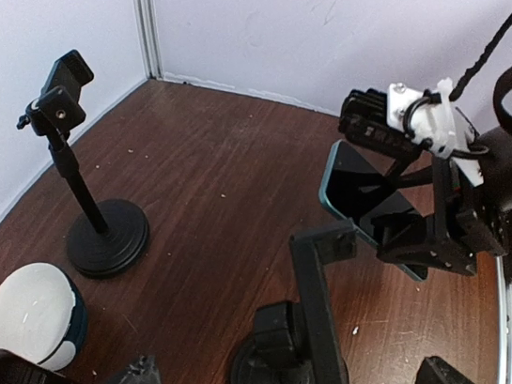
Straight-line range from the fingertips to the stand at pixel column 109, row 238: 31.9 cm.
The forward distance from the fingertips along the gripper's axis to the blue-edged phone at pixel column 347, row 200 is 16.2 cm.
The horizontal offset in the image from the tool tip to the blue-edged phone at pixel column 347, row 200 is 4.5 cm to the right.
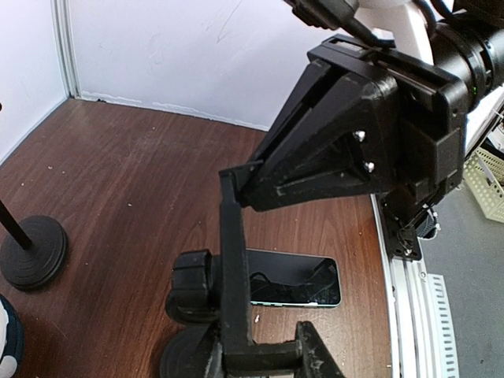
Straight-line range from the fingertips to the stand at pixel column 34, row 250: 33.0 cm.
